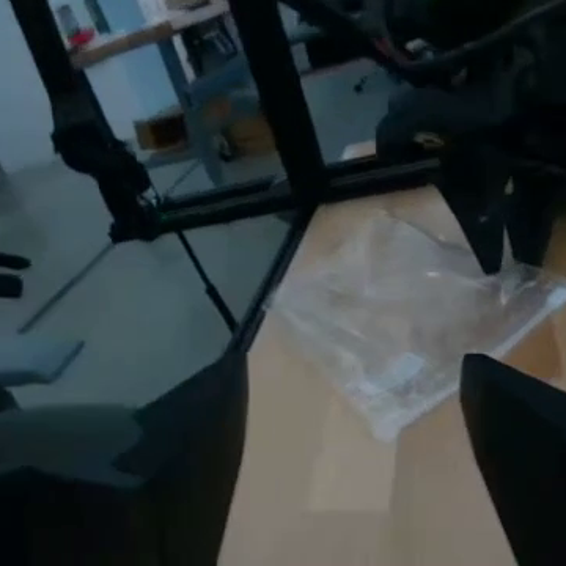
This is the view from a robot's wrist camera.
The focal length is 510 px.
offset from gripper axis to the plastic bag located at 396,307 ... right: 5 cm; down: 9 cm
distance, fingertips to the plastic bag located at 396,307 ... 26 cm
